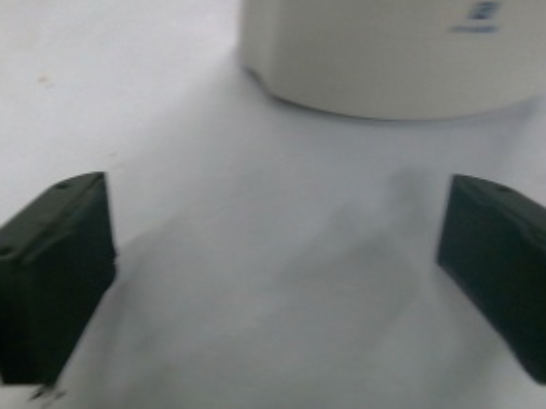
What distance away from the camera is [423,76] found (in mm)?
114

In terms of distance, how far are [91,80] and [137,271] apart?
0.068 m

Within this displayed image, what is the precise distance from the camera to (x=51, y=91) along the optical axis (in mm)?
130

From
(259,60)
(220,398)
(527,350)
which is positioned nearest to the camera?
(527,350)

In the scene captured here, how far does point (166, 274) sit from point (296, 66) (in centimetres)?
6.7

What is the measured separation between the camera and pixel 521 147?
135 millimetres

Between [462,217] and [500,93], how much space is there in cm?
5.6

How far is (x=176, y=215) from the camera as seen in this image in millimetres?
116

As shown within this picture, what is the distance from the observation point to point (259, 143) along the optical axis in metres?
0.128

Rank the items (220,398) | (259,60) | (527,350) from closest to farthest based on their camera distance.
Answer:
(527,350)
(220,398)
(259,60)

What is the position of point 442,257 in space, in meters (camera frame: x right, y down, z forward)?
(0.044, 0.014, 0.112)

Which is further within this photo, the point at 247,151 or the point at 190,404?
the point at 247,151

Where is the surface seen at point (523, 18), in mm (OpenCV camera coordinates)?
(60, -45, 102)

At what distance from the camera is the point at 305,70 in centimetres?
11.6

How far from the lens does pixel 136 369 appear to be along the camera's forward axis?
99 mm

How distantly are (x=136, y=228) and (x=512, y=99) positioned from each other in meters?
0.120

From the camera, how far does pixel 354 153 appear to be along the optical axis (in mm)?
129

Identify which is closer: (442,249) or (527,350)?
(527,350)

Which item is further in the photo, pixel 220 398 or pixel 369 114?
pixel 369 114

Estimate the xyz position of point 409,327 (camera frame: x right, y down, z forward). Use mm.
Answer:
(35, 31, 109)

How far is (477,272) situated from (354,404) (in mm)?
42

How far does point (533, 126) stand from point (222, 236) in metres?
0.107

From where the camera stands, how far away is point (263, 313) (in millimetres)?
107
